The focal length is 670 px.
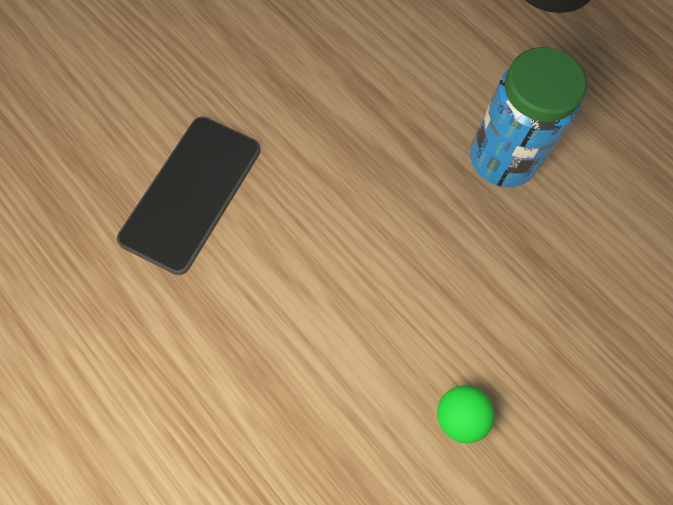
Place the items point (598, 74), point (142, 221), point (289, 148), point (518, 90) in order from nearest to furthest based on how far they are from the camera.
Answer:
point (518, 90), point (142, 221), point (289, 148), point (598, 74)

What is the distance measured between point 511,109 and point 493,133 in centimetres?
3.8

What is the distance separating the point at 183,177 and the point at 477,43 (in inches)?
12.33

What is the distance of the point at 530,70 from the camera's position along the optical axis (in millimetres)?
500

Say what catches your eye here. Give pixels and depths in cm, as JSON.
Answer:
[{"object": "ball", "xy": [466, 414], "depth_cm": 49.0}, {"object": "phone", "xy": [188, 195], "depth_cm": 58.0}, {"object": "jar", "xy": [527, 115], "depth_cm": 50.0}]

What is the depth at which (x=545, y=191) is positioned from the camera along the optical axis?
604 millimetres

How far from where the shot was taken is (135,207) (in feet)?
1.885

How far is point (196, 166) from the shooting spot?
59.0 centimetres

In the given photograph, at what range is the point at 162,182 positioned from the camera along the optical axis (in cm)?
58.3

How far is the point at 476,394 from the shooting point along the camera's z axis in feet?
1.640

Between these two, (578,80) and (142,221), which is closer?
(578,80)

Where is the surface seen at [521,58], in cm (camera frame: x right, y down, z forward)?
(13.8, -14.5, 50.4)

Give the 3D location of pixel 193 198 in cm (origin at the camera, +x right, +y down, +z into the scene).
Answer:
(-12.4, -4.6, 57.9)

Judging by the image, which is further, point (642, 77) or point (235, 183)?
point (642, 77)

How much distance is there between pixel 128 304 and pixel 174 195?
0.101 meters

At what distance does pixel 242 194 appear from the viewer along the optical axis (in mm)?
591

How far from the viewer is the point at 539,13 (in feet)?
2.211

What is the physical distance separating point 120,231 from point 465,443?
0.328 metres
